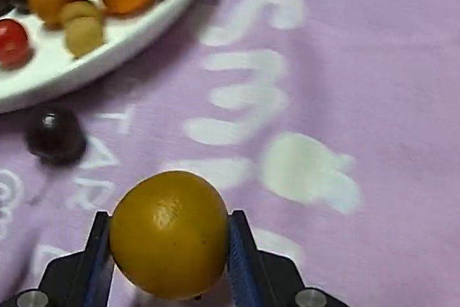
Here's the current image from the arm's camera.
Does the orange-yellow fruit at pixel (169, 225) stretch wider than 7 cm? Write 1 for yes and 0 for no.
0
Does the dark fruit at pixel (55, 138) stretch wider than 5.6 cm? Write 1 for yes and 0 for no.
0
Range to the purple cloth in centimeters? Roughly is fine.
15 cm
